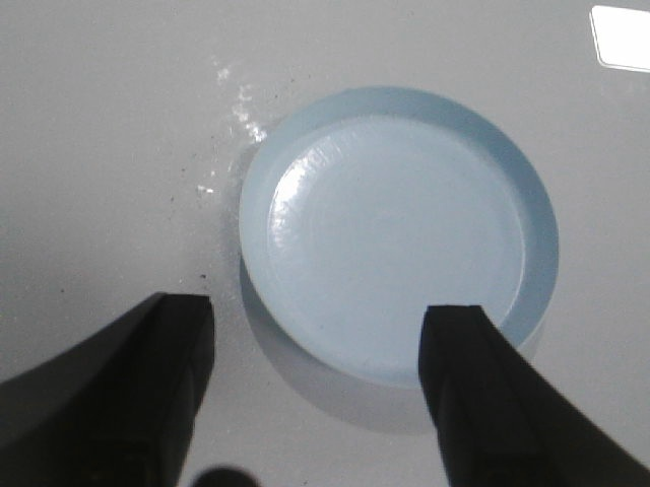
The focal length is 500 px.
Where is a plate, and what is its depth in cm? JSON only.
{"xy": [389, 205], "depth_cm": 31.0}
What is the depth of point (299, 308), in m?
0.28
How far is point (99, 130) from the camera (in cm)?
31.7
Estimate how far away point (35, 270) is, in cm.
27.5
